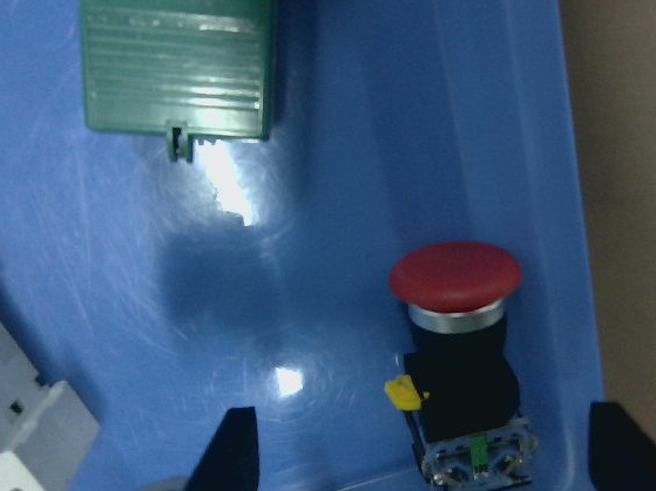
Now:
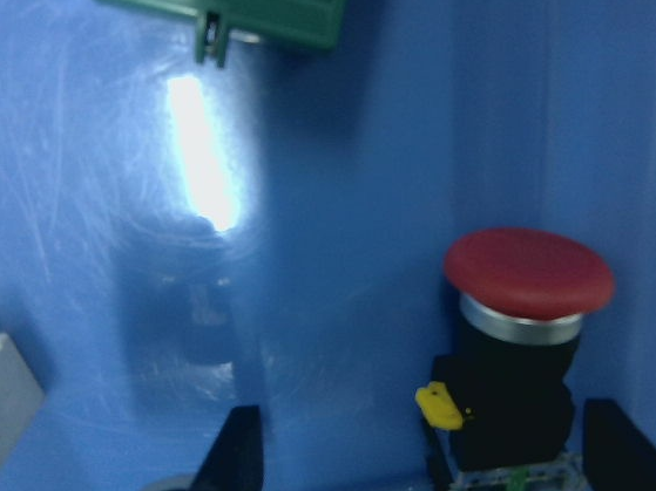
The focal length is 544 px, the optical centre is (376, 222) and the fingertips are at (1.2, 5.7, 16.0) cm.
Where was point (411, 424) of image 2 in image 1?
[397, 416]
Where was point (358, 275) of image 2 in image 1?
[330, 299]
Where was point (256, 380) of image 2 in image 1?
[266, 394]
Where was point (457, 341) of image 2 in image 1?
[418, 341]
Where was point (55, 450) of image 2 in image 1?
[113, 469]
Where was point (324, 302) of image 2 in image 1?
[308, 325]
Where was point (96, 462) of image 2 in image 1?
[145, 476]
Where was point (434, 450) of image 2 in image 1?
[414, 434]
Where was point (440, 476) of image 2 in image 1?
[419, 454]
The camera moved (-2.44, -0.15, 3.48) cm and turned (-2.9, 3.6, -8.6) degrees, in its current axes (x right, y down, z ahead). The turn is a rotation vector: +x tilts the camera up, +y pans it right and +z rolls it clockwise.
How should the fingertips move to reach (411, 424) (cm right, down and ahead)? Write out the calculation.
Same point in image 1: (397, 416)
Lens distortion: small
With the camera's turn undone = (397, 416) rotated by (2.9, -3.6, 8.6) degrees = (336, 384)
Shift in x = 336 - 411 = -75 px
Pixels from centre = 336 - 376 = -40 px
Depth = (focal length × move right - pixels from centre × move ahead) / shift = (544 × (-2.44) - (-40) × 3.48) / (-75) = (-1327.36 - (-139.2)) / (-75) = -1188.16 / (-75) = 15.8 cm
Right of the camera = (x - centre x) × depth / focal length = (411 - 376) × 15.8 / 544 = 1.0 cm
Down from the camera = (y - centre y) × depth / focal length = (424 - 222) × 15.8 / 544 = 5.9 cm
Offset = (right, down, depth) - fingertips = (1.0, 5.9, 15.8) - (1.2, 5.7, 16.0) = (-0.2, 0.2, -0.2) cm
Between the fingers? yes
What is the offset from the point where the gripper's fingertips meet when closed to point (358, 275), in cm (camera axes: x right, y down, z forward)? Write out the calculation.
Same point in image 1: (330, 299)
Lens distortion: small
With the camera's turn undone = (330, 299) rotated by (2.9, -3.6, 8.6) degrees = (287, 261)
Shift in x = 287 - 358 = -71 px
Pixels from centre = 287 - 376 = -89 px
Depth = (focal length × move right - pixels from centre × move ahead) / shift = (544 × (-2.44) - (-89) × 3.48) / (-71) = (-1327.36 - (-309.72)) / (-71) = -1017.64 / (-71) = 14.3 cm
Right of the camera = (x - centre x) × depth / focal length = (358 - 376) × 14.3 / 544 = -0.5 cm
Down from the camera = (y - centre y) × depth / focal length = (275 - 222) × 14.3 / 544 = 1.4 cm
Offset = (right, down, depth) - fingertips = (-0.5, 1.4, 14.3) - (1.2, 5.7, 16.0) = (-1.7, -4.3, -1.7) cm
Between the fingers? no
